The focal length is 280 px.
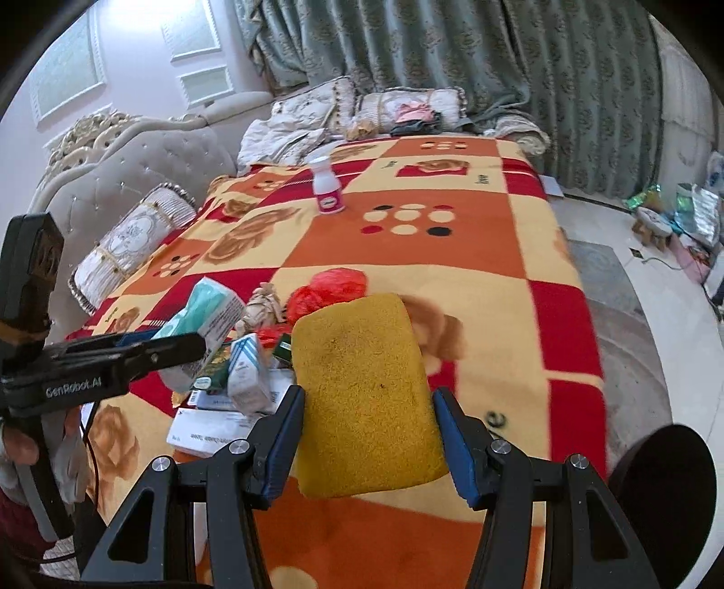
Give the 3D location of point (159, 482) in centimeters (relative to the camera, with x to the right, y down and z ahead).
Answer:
(-5.6, 4.4, 5.1)

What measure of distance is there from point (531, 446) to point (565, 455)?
0.105 feet

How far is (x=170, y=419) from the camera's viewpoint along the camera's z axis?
0.817 feet

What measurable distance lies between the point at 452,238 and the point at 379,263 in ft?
0.364

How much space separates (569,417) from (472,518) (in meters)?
0.112

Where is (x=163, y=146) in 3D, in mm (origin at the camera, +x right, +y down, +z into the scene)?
(-992, -866, 900)

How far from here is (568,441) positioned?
161mm

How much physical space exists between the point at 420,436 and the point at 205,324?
0.456 ft

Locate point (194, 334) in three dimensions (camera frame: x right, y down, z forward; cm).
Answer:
(-10.2, 0.7, 14.6)

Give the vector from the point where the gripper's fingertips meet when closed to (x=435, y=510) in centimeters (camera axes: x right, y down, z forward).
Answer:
(4.8, 9.3, 2.7)

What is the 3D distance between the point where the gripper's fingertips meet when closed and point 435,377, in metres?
0.117

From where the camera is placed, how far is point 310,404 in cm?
11.4

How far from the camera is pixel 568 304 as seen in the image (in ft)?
0.808

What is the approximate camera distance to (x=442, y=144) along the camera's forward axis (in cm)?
72.1

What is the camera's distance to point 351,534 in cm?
15.5

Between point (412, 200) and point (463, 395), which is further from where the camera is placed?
point (412, 200)

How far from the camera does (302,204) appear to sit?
1.804ft

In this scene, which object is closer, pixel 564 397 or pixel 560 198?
pixel 564 397

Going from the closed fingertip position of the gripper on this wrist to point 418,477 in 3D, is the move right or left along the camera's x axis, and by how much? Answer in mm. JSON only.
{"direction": "right", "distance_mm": 19}

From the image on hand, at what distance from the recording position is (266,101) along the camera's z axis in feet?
5.066

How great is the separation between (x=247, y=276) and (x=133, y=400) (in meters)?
0.259

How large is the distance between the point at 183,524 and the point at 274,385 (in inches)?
7.28

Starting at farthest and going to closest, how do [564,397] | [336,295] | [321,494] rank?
[336,295]
[564,397]
[321,494]

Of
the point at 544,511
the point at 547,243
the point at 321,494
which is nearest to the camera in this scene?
the point at 321,494

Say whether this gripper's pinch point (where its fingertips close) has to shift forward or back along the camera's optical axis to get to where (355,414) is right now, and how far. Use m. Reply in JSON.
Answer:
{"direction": "back", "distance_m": 0.023}

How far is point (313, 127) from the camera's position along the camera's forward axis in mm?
1417

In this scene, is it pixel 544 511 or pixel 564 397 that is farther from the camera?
pixel 564 397
